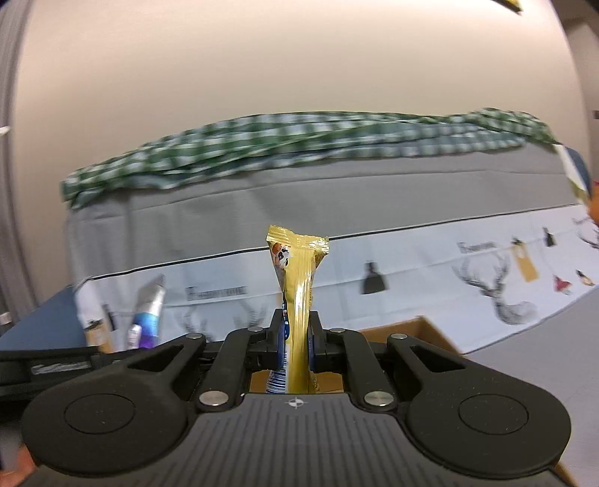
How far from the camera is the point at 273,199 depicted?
21.96 inches

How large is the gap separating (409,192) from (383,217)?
0.302 feet

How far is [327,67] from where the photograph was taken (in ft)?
2.218

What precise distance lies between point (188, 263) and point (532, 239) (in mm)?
888

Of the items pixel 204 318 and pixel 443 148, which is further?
pixel 443 148

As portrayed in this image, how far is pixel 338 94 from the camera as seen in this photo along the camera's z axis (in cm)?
69.9

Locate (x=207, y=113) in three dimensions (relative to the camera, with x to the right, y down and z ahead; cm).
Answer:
(-23.8, -37.3, 67.3)

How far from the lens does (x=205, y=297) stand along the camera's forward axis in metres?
0.544

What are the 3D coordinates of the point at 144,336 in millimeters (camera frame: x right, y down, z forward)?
(-113, 64, 182)

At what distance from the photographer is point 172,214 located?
0.539m

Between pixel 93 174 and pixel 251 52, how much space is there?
530mm

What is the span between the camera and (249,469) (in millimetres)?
37

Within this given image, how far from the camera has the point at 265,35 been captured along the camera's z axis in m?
0.633

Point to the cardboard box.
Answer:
(416, 330)

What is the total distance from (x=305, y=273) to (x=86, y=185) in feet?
1.914

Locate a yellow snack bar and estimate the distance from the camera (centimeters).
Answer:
(300, 276), 14.1 centimeters

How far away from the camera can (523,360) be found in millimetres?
353

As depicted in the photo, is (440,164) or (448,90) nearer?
(440,164)

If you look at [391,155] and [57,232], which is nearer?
[391,155]
